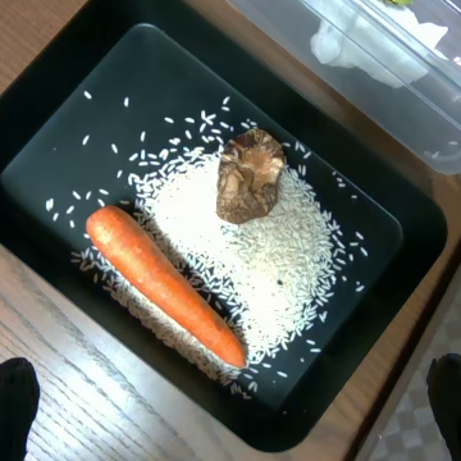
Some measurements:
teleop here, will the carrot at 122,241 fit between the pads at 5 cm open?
yep

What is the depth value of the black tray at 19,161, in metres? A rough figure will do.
Its depth is about 0.28 m.

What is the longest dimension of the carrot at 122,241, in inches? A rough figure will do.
I make the carrot at 122,241 about 5 in.

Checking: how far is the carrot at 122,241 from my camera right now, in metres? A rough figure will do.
0.25 m, roughly.

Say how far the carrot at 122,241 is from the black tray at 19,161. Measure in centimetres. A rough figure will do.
Around 10 cm, point to point.

